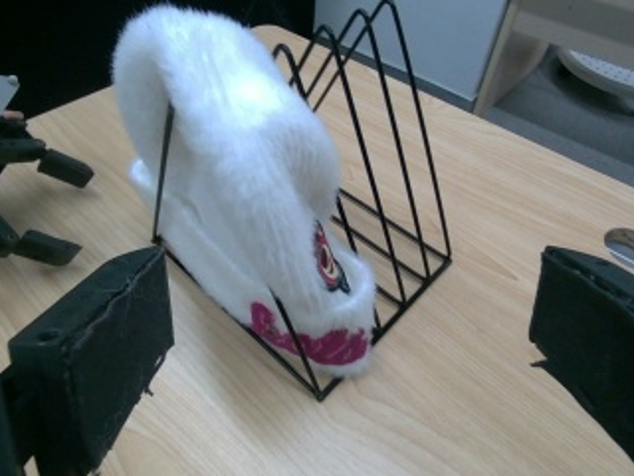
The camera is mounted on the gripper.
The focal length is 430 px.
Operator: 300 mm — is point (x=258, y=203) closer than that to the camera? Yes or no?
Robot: Yes.
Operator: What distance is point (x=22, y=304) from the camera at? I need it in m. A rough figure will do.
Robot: Looks like 0.32 m.
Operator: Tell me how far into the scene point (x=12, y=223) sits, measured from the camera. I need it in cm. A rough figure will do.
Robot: Maybe 37 cm.
